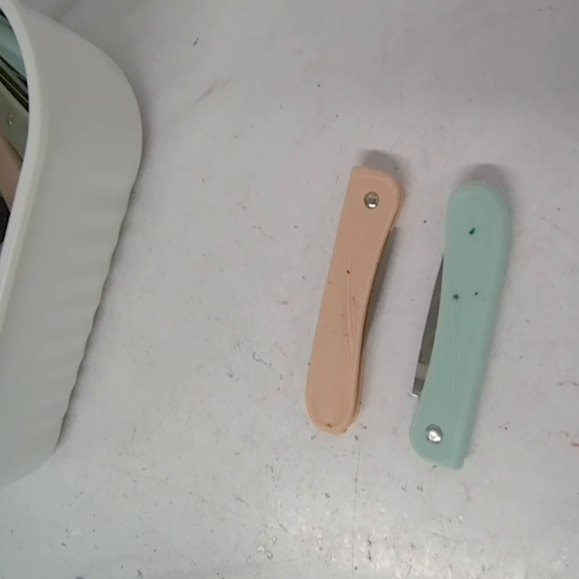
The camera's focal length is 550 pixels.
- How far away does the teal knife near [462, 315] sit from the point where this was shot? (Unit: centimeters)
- Close to 19.6 centimeters.
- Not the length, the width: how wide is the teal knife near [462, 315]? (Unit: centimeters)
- I'd put it at 2.4 centimeters.
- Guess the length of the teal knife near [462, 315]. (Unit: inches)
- I'd guess 3.8 inches.
